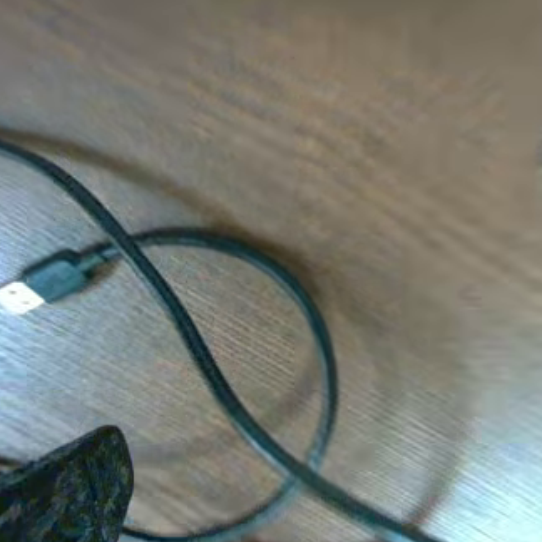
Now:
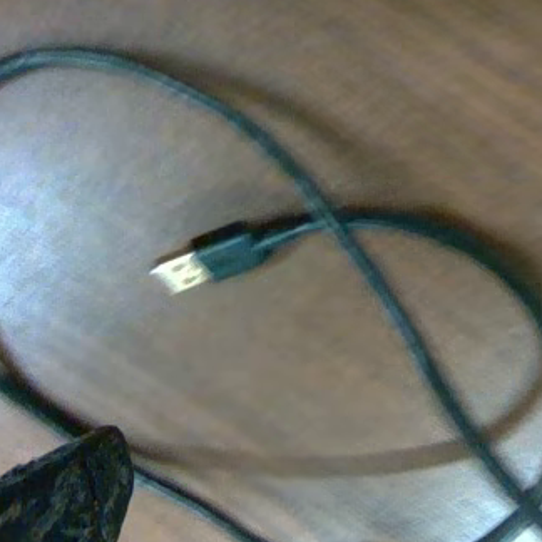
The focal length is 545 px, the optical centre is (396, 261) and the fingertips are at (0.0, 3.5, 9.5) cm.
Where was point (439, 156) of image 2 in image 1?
[214, 181]
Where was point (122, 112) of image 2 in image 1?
out of view
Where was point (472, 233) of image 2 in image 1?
[249, 239]
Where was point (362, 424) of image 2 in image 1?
[188, 411]
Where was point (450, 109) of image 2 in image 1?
[217, 144]
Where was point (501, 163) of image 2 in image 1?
[261, 181]
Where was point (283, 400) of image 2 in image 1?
[123, 399]
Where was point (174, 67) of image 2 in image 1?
out of view
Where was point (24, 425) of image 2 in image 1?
out of view
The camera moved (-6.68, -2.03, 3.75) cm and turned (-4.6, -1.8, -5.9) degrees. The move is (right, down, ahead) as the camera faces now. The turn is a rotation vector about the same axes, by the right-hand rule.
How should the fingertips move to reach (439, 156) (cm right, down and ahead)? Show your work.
In image 1: (214, 181)
Lens distortion: small
Without the rotation = (214, 181) rotated by (4.6, 1.8, 5.9) degrees = (241, 119)
Parallax in x = 241 - 439 = -198 px
Pixels from centre = 241 - 396 = -155 px
Depth = (focal length × move right - pixels from centre × move ahead) / parallax = (545 × (-6.68) - (-155) × 3.75) / (-198) = (-3640.6 - (-581.25)) / (-198) = -3059.35 / (-198) = 15.5 cm
Right of the camera = (x - centre x) × depth / focal length = (439 - 396) × 15.5 / 545 = 1.2 cm
Down from the camera = (y - centre y) × depth / focal length = (156 - 261) × 15.5 / 545 = -3.0 cm
Offset = (right, down, depth) - fingertips = (1.2, -3.0, 15.5) - (0.0, 3.5, 9.5) = (1.2, -6.5, 6.0) cm
Between the fingers? no
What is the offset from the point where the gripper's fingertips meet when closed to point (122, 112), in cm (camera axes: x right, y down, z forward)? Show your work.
In image 1: out of view, so can't triangulate
Depth ≈ 16.4 cm
Right of the camera = (x - centre x) × depth / focal length = (122 - 396) × 16.4 / 545 = -8.2 cm
Down from the camera = (y - centre y) × depth / focal length = (112 - 261) × 16.4 / 545 = -4.5 cm
Offset = (right, down, depth) - fingertips = (-8.2, -4.5, 16.4) - (0.0, 3.5, 9.5) = (-8.2, -8.0, 6.9) cm
Between the fingers? no
